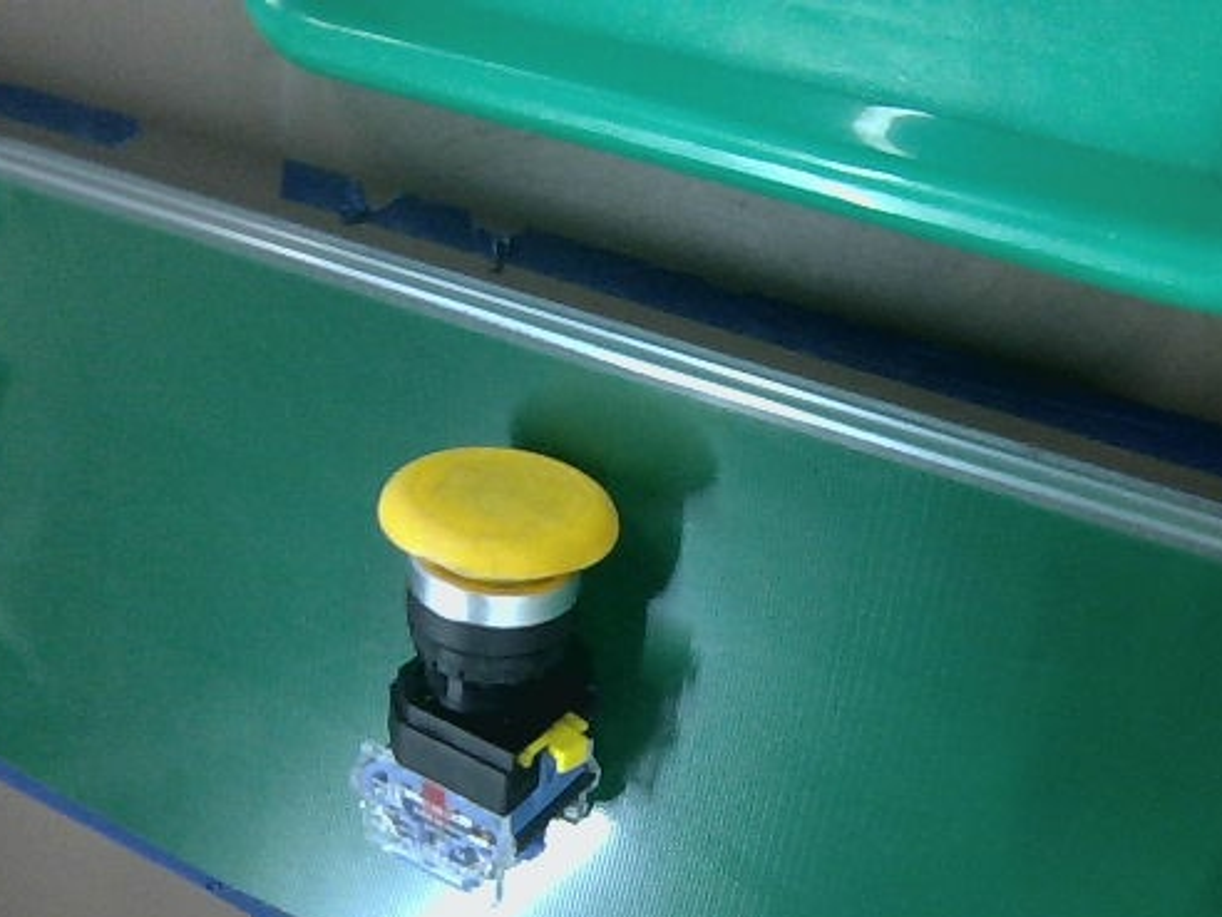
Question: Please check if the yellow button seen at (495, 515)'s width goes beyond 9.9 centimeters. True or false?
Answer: False.

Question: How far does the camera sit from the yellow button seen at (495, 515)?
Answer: Around 19.3 centimeters.

